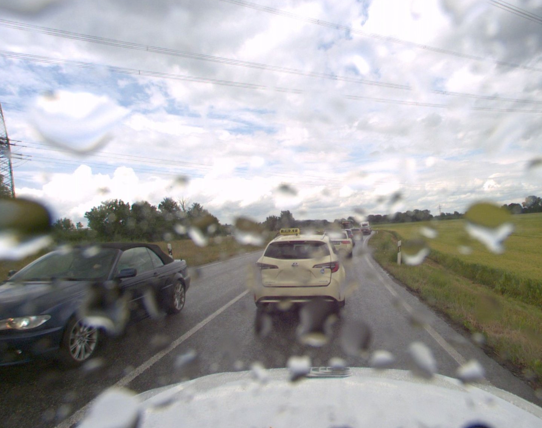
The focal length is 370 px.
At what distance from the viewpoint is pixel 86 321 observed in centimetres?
484

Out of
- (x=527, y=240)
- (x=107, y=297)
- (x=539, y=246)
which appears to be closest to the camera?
(x=107, y=297)

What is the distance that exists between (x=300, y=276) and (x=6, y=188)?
5690cm

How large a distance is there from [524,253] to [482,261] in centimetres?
621

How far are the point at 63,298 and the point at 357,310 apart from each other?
4.47 metres

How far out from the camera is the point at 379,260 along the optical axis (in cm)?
1624

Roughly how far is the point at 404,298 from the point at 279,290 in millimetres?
3048

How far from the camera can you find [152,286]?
20.3 feet

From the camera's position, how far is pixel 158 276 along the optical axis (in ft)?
20.9

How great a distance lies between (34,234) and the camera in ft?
212

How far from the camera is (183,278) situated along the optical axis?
24.3 ft

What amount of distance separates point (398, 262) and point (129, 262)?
32.7ft

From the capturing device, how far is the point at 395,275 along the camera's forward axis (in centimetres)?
1101

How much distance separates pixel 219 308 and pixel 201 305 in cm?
62

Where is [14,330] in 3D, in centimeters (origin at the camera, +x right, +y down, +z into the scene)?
(-310, 143, 489)

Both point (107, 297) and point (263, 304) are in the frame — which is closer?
point (107, 297)

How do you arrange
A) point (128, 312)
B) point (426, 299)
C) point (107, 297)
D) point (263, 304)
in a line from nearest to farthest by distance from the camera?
point (107, 297)
point (128, 312)
point (263, 304)
point (426, 299)

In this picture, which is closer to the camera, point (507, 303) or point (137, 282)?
point (137, 282)

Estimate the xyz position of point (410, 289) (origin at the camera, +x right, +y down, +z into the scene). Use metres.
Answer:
(3.45, 1.84, 8.53)

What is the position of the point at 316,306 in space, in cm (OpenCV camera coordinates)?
(82, 156, 618)

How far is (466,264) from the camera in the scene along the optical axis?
16.2 metres

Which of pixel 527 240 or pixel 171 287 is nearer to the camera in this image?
pixel 171 287

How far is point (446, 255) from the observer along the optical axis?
2045cm
